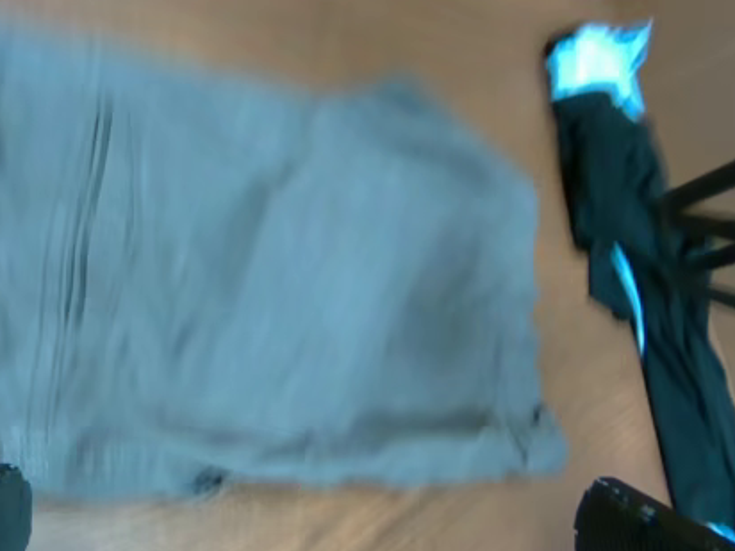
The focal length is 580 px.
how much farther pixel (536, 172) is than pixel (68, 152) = 35 cm
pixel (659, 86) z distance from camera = 93 cm
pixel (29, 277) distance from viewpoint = 27 cm
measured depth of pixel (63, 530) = 26 cm
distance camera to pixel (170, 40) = 37 cm
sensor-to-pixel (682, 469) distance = 71 cm
